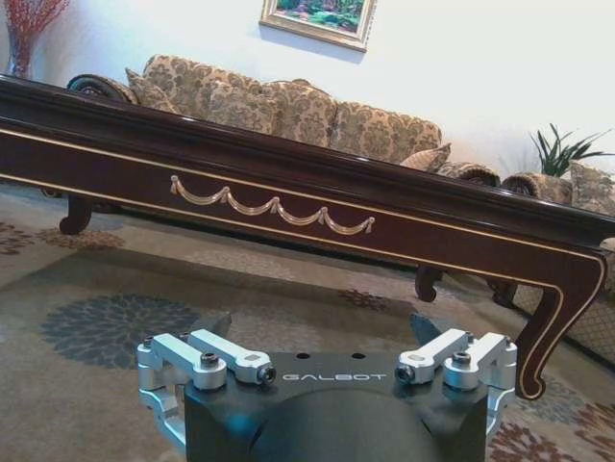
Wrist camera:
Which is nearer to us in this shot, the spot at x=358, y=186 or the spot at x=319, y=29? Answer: the spot at x=358, y=186
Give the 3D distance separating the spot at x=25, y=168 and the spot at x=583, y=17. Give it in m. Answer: 3.74 m
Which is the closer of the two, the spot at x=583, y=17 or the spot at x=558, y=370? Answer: the spot at x=558, y=370
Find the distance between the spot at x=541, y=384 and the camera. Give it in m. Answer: 1.00 m
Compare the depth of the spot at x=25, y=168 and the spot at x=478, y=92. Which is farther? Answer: the spot at x=478, y=92
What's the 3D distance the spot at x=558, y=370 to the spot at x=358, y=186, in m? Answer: 1.00 m
